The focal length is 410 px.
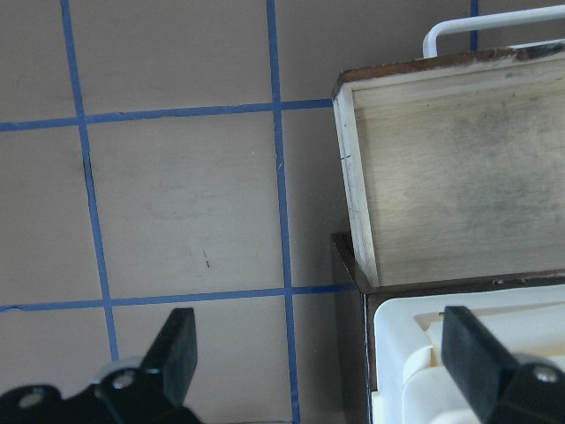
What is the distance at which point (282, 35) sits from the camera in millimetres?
488

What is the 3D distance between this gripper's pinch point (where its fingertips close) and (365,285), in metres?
0.18

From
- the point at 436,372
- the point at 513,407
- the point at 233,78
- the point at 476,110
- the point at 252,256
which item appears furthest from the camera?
the point at 252,256

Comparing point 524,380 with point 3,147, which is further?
point 3,147

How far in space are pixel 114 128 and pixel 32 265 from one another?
0.21m

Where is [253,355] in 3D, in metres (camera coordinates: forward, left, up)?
(0.553, 0.048, -0.193)

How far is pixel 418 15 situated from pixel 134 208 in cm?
41.6

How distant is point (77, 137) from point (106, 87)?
71mm

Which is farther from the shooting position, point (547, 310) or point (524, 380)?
point (547, 310)

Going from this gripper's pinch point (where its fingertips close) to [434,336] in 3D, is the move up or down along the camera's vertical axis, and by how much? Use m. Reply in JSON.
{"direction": "down", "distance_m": 0.040}

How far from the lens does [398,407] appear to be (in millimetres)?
262

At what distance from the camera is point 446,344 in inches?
5.50

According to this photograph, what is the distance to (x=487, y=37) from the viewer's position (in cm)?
49.2

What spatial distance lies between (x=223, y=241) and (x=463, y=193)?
0.29 m

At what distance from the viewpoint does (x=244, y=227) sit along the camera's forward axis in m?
0.53

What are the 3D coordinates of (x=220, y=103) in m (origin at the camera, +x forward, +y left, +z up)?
(0.501, 0.084, 0.130)

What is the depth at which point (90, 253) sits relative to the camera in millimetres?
529

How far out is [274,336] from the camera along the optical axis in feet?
1.80

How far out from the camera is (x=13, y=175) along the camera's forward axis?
1.682 ft

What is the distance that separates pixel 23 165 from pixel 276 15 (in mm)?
361

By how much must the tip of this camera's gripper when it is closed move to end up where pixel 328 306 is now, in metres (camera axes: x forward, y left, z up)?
(0.383, -0.040, -0.086)

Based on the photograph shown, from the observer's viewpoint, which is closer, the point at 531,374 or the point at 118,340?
the point at 531,374

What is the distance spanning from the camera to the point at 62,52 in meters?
0.49

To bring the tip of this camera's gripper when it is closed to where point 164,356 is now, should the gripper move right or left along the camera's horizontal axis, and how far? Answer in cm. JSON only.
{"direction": "left", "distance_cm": 4.5}

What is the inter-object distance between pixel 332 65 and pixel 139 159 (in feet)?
0.86

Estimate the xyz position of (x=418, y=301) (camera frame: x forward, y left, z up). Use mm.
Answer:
(305, -95, -67)

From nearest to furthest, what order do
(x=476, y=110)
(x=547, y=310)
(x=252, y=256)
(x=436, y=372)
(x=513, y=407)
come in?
(x=513, y=407) < (x=436, y=372) < (x=547, y=310) < (x=476, y=110) < (x=252, y=256)
